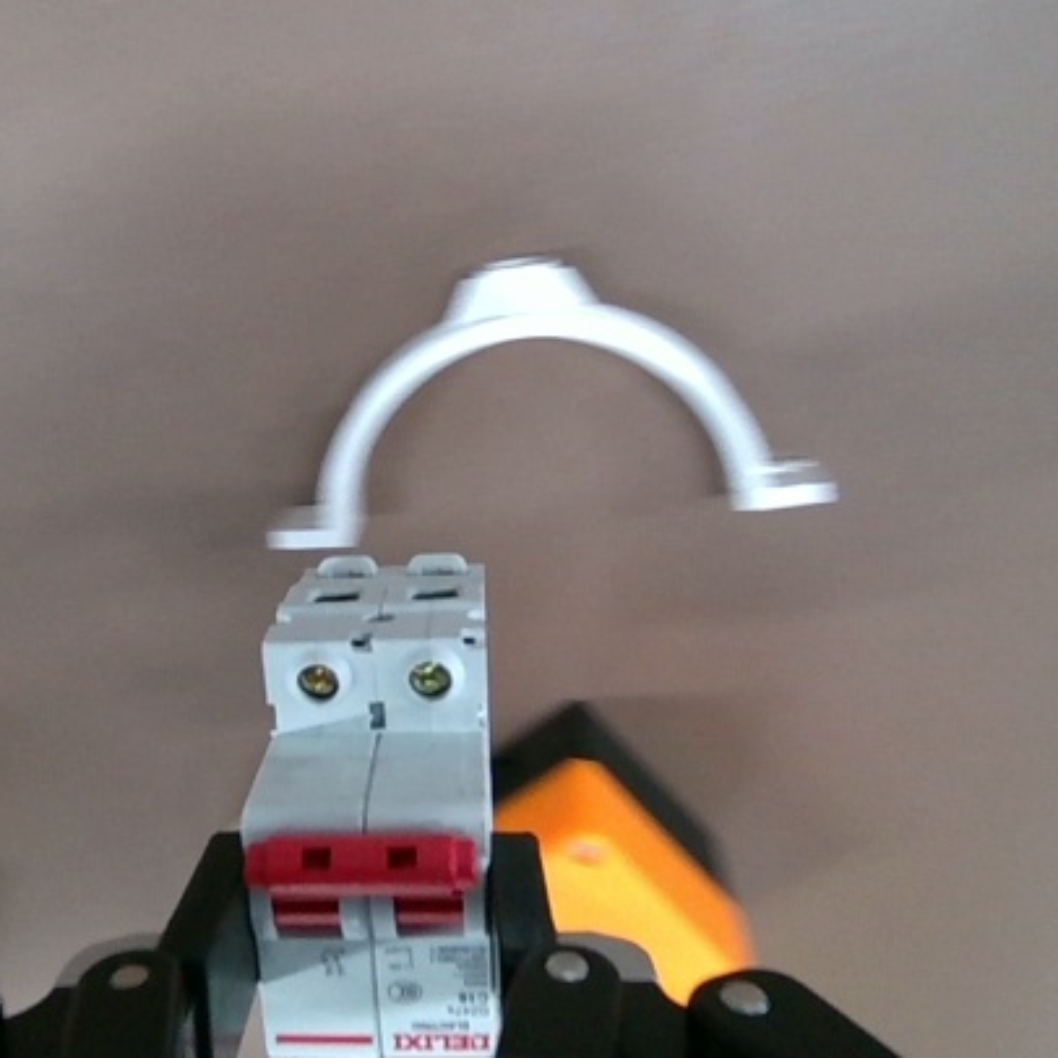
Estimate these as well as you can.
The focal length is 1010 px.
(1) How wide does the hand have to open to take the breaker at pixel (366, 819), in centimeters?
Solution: 3.6 cm.
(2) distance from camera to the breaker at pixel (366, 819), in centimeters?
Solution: 14.3 cm.
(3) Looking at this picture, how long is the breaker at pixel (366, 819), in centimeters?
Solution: 8.6 cm.
